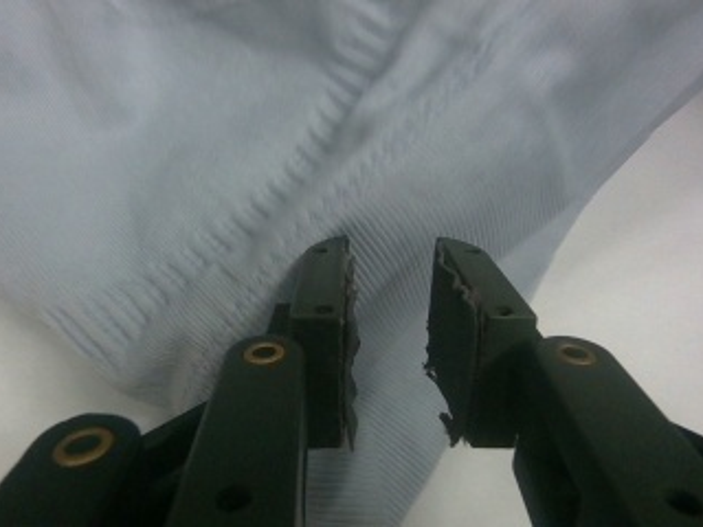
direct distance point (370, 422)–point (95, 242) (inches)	3
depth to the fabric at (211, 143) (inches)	5
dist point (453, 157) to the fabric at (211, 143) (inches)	3
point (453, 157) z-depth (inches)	5
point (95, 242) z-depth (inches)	5
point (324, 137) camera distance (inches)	5
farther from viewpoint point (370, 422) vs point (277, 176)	point (277, 176)
